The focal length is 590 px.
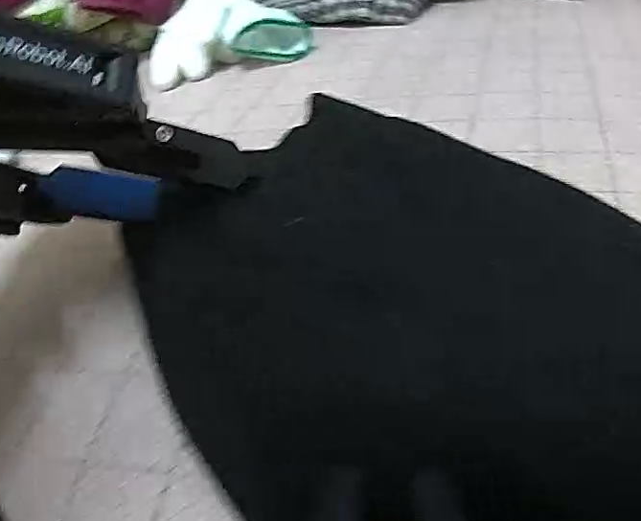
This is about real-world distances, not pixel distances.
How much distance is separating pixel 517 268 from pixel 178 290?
11.9cm

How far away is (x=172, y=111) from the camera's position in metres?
0.387

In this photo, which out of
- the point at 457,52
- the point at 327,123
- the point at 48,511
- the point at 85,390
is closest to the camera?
the point at 48,511

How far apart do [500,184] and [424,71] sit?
0.182 meters

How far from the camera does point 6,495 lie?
0.538 feet

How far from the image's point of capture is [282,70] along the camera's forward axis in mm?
411

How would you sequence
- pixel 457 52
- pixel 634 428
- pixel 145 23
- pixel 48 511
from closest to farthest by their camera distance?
pixel 634 428 < pixel 48 511 < pixel 457 52 < pixel 145 23

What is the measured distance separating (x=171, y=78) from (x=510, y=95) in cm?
24.2

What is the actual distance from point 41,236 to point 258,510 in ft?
0.700

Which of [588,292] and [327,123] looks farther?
[327,123]

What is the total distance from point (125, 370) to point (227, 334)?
0.041m

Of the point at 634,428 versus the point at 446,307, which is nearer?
the point at 634,428

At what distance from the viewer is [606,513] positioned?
0.114 metres

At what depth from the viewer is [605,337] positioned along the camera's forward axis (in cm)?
14.8

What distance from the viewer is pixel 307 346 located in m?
0.175

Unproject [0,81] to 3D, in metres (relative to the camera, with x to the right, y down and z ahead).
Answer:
(-0.074, -0.043, 0.118)

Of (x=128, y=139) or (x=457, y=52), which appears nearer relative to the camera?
(x=128, y=139)

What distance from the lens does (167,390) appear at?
0.604 ft

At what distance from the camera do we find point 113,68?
13.7cm

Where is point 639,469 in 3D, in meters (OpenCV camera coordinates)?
(0.075, 0.048, 0.118)

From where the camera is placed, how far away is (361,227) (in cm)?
21.3

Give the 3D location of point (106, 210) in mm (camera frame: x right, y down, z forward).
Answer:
(-84, -21, 221)

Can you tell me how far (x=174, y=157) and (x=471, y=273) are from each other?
106mm
